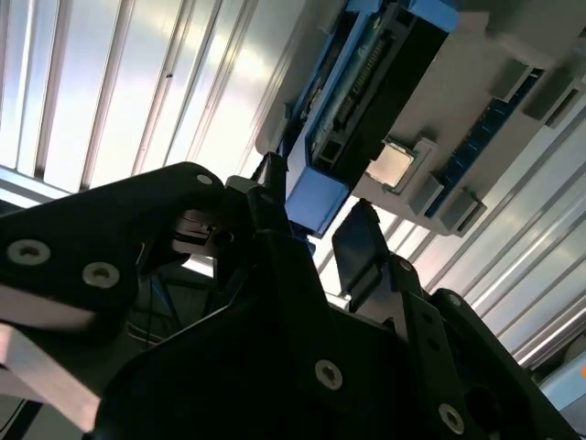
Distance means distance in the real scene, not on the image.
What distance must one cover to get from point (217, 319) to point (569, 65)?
1.079 feet

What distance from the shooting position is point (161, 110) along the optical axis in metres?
0.299

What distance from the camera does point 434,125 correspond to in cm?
29.4

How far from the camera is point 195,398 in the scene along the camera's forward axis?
0.060 meters

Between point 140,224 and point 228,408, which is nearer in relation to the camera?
point 228,408

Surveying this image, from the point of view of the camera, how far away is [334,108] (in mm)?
152

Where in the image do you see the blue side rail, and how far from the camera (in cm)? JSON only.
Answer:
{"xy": [316, 197], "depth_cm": 15.8}

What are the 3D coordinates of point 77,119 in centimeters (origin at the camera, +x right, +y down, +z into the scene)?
(-18.0, -8.2, 30.1)

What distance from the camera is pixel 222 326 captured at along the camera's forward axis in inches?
2.95

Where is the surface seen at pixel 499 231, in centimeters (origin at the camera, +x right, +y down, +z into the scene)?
(20.6, 1.4, 35.7)

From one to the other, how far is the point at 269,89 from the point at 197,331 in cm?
25.1

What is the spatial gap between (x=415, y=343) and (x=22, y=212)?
9.0 cm

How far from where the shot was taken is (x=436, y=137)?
0.300m

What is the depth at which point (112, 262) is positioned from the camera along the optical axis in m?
0.071

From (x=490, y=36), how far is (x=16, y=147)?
362 millimetres

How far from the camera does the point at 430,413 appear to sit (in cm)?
6.8

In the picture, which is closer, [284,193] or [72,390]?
[72,390]

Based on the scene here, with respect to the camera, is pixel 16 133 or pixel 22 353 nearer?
pixel 22 353
